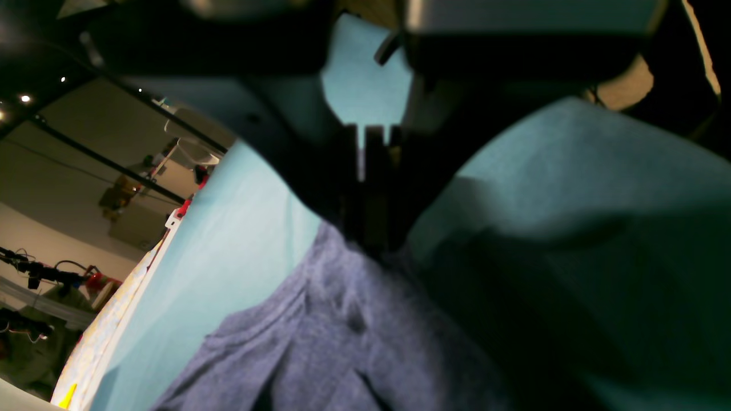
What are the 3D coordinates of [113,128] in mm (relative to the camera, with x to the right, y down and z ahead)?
(-2873, -880, 3514)

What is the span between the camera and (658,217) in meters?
0.083

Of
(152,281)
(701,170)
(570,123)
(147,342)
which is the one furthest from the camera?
(152,281)

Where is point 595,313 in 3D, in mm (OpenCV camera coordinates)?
(61, 29, 81)

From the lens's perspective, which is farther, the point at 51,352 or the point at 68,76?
the point at 68,76

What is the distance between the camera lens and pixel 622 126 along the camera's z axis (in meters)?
0.104

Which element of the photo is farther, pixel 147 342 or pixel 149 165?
pixel 149 165

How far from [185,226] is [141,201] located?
3.524 metres

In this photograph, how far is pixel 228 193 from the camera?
0.567 meters

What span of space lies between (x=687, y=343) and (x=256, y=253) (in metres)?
0.280

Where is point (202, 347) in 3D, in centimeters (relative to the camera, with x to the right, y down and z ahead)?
(-12.4, 10.8, 23.4)

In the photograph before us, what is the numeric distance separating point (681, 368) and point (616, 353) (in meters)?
0.013

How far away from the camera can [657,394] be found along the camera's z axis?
0.211 ft

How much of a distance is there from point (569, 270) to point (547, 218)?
20 mm

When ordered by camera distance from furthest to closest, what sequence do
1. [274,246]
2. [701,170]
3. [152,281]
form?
[152,281] → [274,246] → [701,170]

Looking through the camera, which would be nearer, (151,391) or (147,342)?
(151,391)

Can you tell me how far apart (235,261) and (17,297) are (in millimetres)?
1578

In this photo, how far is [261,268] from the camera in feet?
0.835

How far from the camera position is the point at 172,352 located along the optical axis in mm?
300

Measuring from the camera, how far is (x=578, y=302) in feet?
0.280

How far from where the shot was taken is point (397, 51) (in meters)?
0.297

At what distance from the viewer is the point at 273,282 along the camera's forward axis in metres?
0.222

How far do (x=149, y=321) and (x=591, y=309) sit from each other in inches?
21.53
